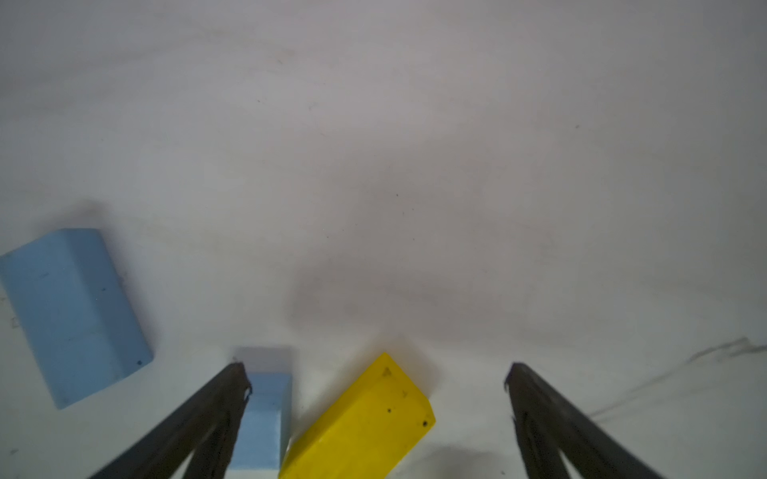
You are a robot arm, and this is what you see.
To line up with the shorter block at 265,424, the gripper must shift left.
